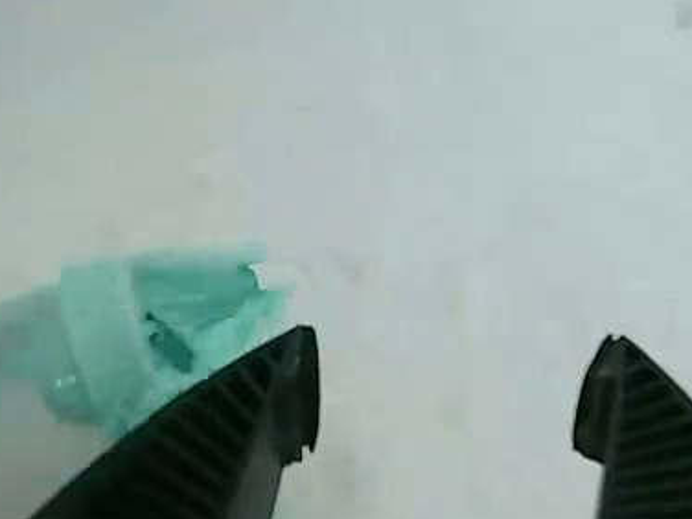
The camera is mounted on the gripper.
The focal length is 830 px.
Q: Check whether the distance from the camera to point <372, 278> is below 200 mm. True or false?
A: False
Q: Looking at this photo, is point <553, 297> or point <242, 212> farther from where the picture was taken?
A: point <242, 212>
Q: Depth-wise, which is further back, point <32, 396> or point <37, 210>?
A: point <37, 210>
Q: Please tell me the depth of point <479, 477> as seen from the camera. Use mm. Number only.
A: 230
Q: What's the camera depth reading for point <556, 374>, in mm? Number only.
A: 245
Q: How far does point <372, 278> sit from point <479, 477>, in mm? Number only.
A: 78
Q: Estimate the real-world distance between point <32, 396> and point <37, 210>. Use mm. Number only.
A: 84
